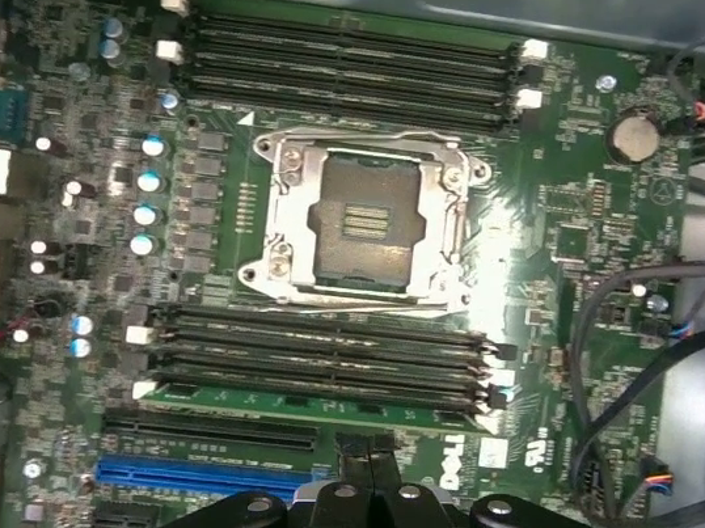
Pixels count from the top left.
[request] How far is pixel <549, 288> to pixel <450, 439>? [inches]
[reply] 3.2 inches
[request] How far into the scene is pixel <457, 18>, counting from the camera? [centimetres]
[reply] 22.5 centimetres
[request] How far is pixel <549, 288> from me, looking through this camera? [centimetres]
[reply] 23.1 centimetres
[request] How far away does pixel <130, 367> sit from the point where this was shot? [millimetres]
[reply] 217 millimetres
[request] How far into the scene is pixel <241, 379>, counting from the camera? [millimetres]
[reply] 222 millimetres
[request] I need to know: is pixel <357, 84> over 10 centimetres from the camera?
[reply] yes
